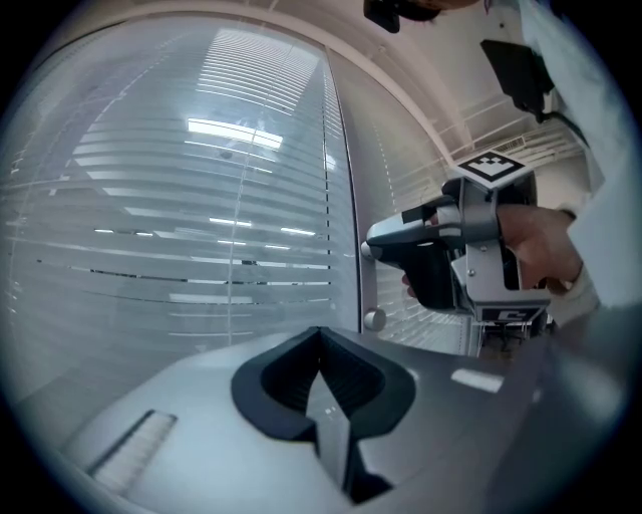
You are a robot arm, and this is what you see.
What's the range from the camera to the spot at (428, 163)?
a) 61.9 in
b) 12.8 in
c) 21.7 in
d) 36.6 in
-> c
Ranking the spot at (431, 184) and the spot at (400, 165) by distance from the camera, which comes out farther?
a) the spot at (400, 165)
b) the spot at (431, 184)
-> b
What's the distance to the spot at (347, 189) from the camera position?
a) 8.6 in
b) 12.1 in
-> a
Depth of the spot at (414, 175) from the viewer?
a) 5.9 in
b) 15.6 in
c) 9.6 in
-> b
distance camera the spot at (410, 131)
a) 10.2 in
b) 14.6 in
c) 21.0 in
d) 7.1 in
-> c
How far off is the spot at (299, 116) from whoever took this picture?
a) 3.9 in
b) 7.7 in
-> b
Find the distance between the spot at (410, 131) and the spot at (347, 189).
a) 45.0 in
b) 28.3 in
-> b
